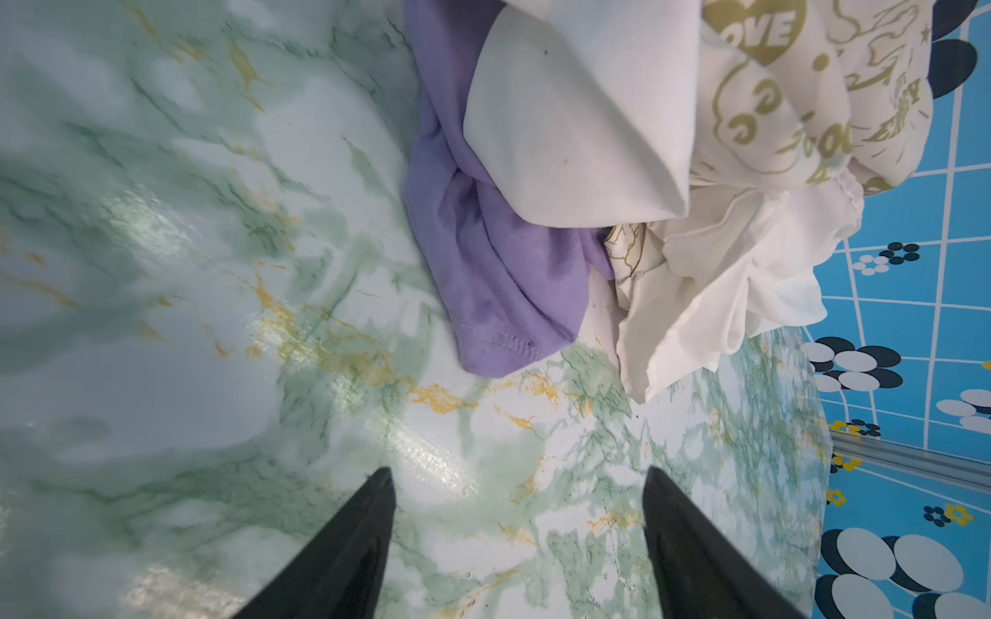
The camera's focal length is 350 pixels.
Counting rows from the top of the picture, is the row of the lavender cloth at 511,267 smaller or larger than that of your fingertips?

Smaller

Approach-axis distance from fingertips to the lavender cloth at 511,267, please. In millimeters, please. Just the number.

100

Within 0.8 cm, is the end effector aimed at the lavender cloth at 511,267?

No

